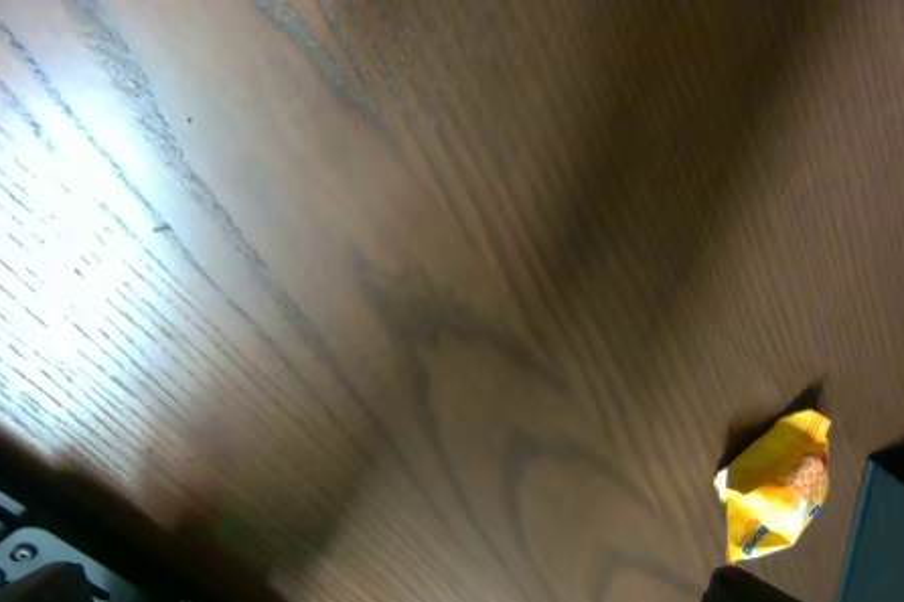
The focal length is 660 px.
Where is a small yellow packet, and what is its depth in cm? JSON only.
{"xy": [775, 483], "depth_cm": 31.1}
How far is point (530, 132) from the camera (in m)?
0.241
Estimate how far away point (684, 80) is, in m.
0.239
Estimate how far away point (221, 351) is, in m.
0.268
